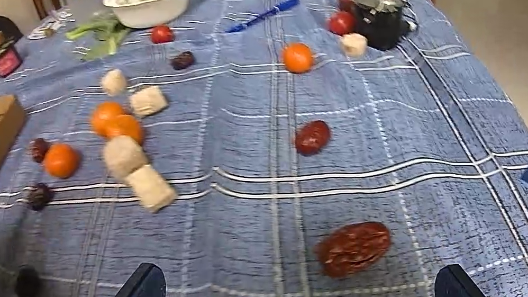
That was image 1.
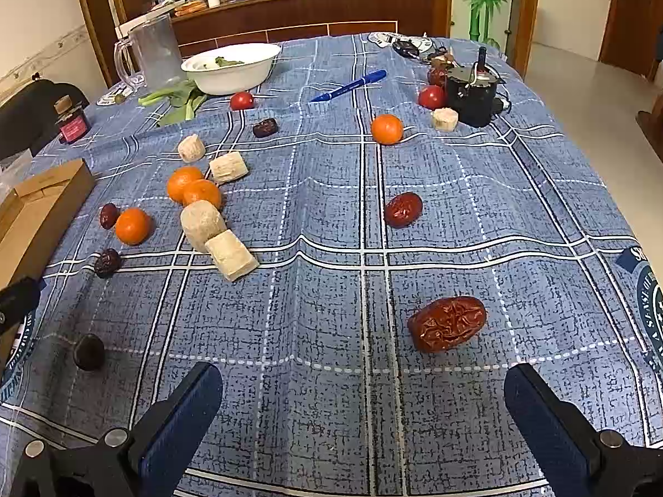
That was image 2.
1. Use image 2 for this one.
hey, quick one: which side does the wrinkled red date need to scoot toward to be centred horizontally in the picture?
left
